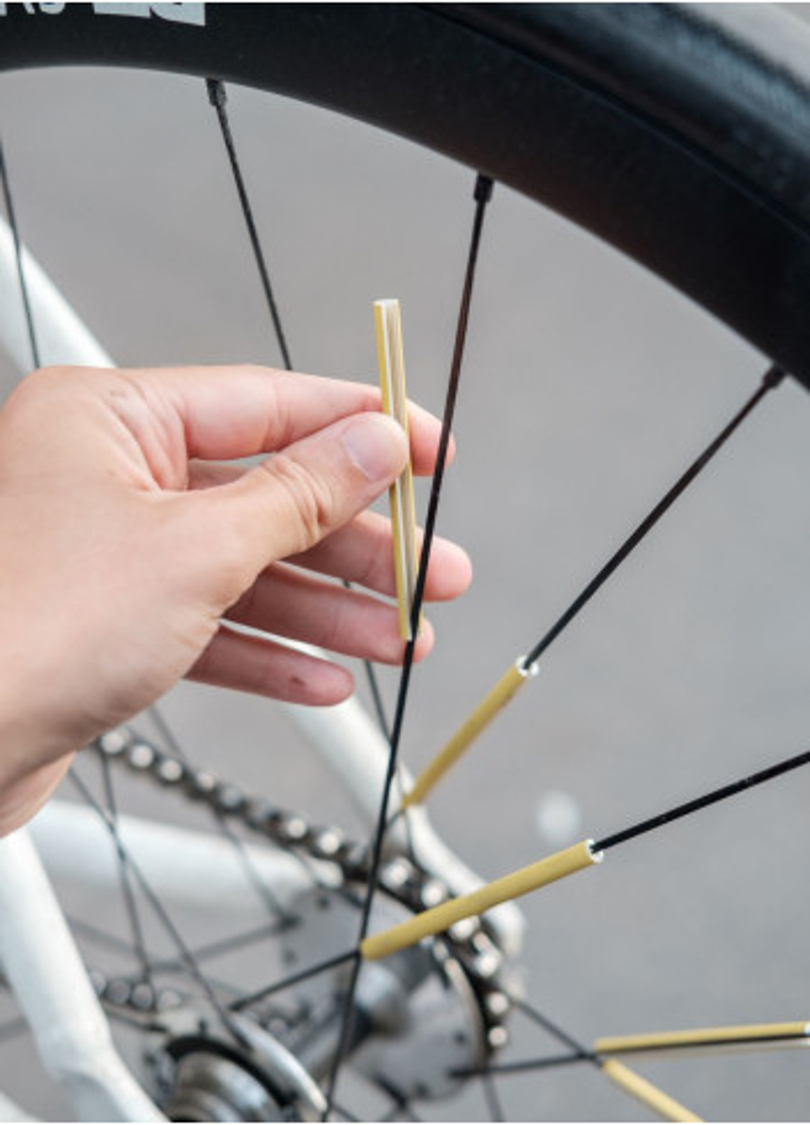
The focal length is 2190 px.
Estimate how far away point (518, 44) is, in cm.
44.9
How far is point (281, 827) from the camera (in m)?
0.82
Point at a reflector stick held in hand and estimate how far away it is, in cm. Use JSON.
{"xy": [406, 479], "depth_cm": 54.5}
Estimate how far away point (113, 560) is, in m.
0.51
